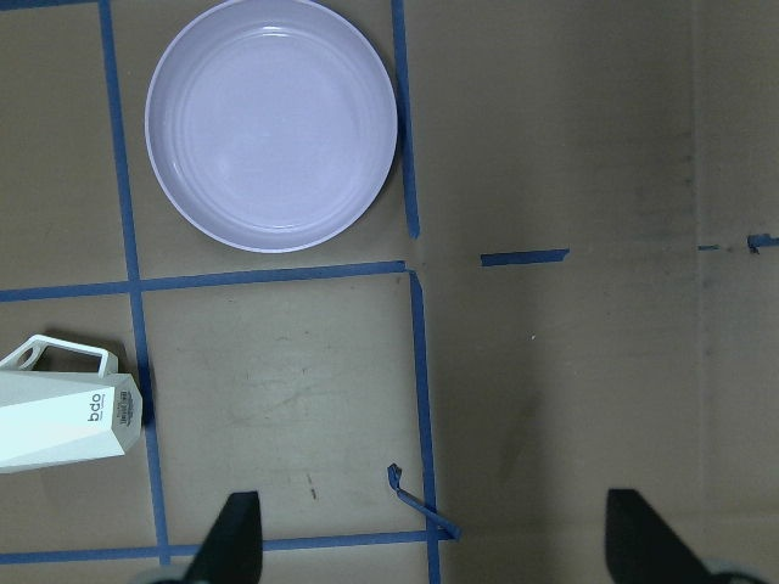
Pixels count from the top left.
Query: Is the plate located at (272, 112) left or right of the gripper, and by how much?
a: left by 11.2 centimeters
b: right by 11.2 centimeters
Result: a
Query: How far is it, along the gripper's heading, from the fingertips to the plate located at (272, 112)?
a: 113.0 centimeters
b: 32.1 centimeters
c: 60.2 centimeters
Result: b
Query: Vertically, in the gripper's view, how far is the plate located at (272, 112) from the jaws' center line?
a: up by 17.4 centimeters
b: down by 17.4 centimeters
Result: a
